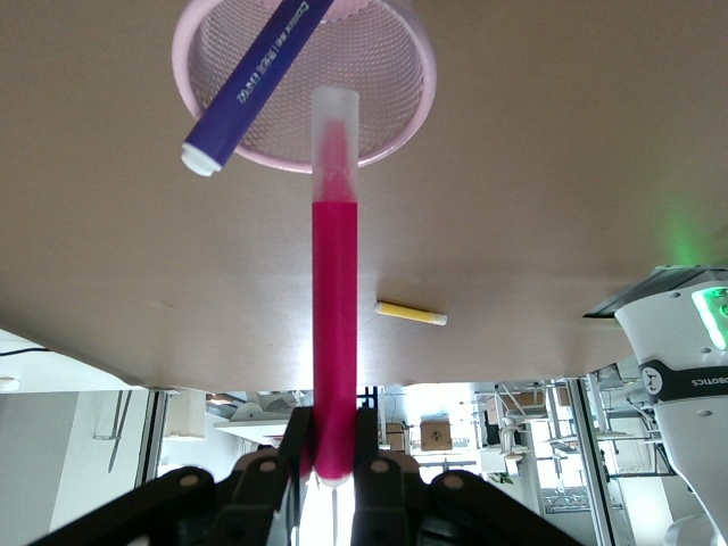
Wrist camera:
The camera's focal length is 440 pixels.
**Are the camera and the surface at [99, 346] separated by more than 100 centimetres? (yes/no)**
No.

**What distance separates the pink pen at [336, 286] from the camera?**
13.8 centimetres.

**camera to the surface at [547, 333] distance pls**
80.9 centimetres.

**The surface at [363, 195] is how far from the camera?**
38.3 centimetres.

**Say the depth of the surface at [425, 231].**
44.5 centimetres.

**distance camera the surface at [638, 206]**
41.2 centimetres.

